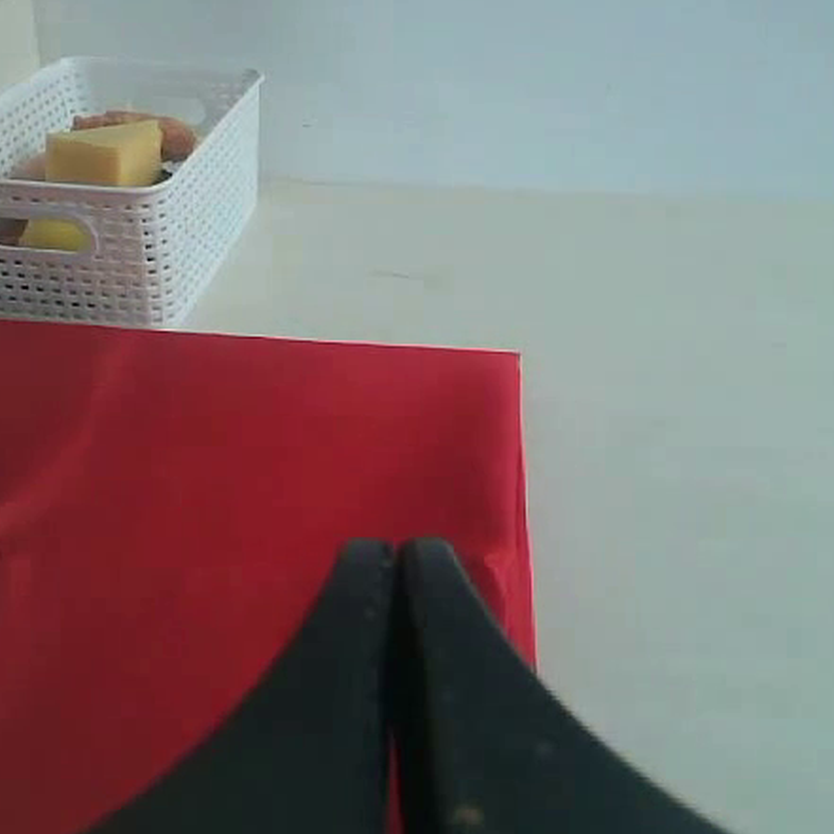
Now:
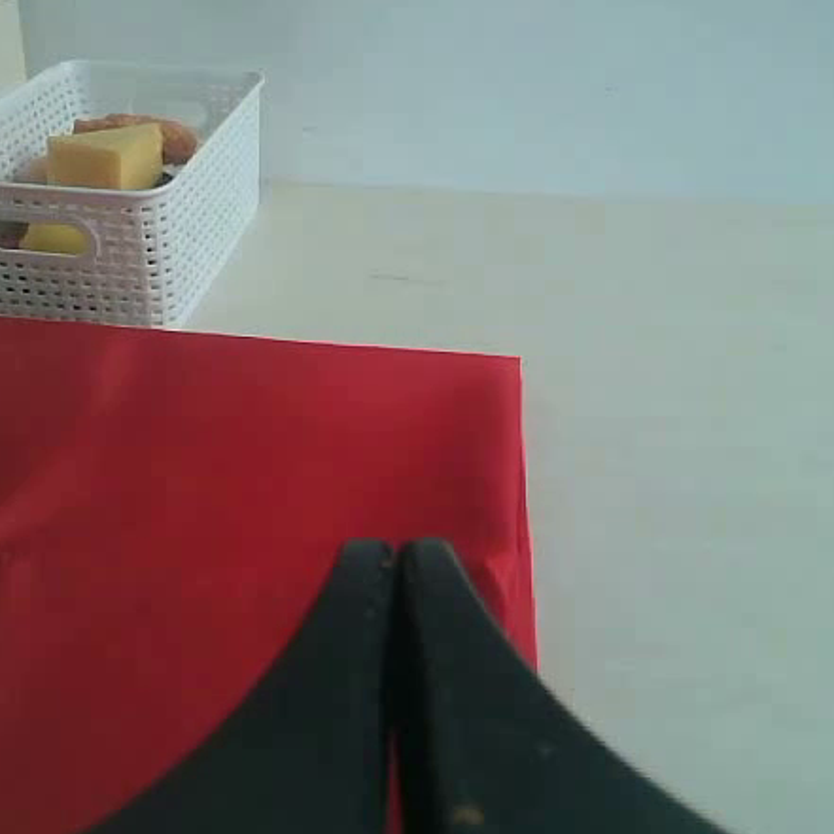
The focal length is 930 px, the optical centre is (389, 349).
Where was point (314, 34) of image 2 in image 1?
[314, 31]
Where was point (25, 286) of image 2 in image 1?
[24, 283]
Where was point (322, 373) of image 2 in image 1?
[321, 370]
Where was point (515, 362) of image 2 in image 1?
[514, 357]
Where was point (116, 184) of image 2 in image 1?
[115, 181]
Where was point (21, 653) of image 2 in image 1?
[18, 650]
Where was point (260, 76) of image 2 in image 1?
[259, 73]
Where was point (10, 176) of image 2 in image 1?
[9, 173]
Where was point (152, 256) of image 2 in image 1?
[150, 253]
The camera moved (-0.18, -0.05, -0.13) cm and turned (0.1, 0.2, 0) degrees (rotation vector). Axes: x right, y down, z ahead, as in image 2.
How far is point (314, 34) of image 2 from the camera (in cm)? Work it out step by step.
Match in image 1: (314, 31)
Lens distortion: small
Without the rotation = (314, 31) rotated by (-0.1, -0.2, 0) degrees = (311, 33)
Parallax in x = 311 - 314 = -3 px, too small to triangulate
Depth by eye ≈ 63.3 cm
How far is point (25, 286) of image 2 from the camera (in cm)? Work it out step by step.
Match in image 1: (24, 283)
Lens distortion: small
Without the rotation = (24, 283) rotated by (-0.1, -0.2, 0) degrees = (20, 285)
Parallax in x = 20 - 25 = -5 px, too small to triangulate
Depth by eye ≈ 50.4 cm
